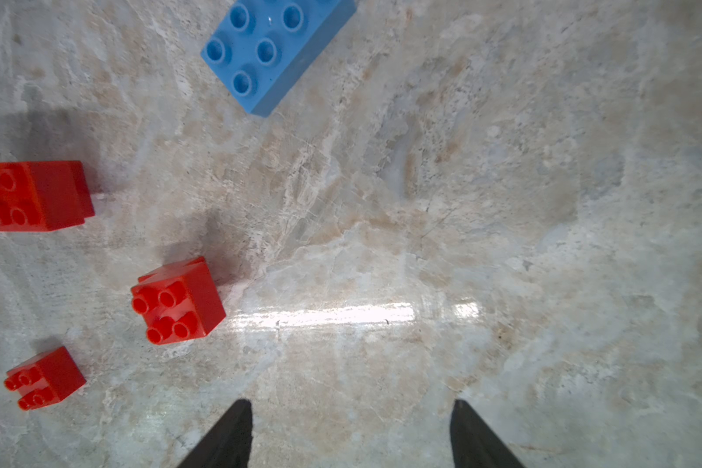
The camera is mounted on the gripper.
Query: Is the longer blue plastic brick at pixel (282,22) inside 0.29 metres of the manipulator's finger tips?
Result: Yes
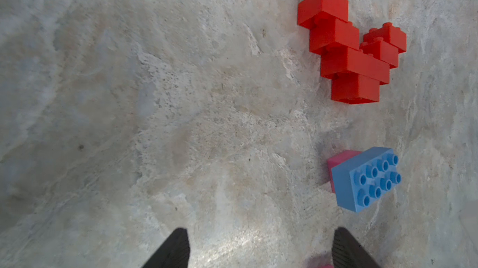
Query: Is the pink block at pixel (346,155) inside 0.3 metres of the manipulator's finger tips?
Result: Yes
